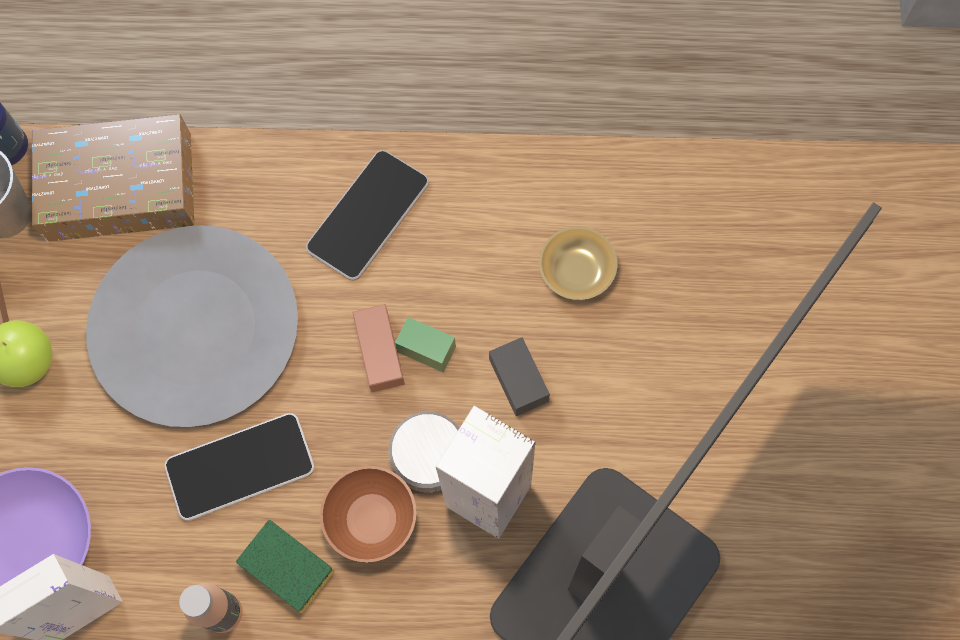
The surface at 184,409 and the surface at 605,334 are 1.6 ft apart.
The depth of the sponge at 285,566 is 4.4 ft.
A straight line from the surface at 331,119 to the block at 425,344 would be 3.8 ft long.
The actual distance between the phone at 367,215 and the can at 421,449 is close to 1.0 ft.
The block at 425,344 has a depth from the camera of 4.6 ft.
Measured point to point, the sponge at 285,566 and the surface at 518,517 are 0.8 ft apart.
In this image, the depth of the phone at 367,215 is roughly 4.8 ft.
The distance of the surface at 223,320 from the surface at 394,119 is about 3.6 ft.
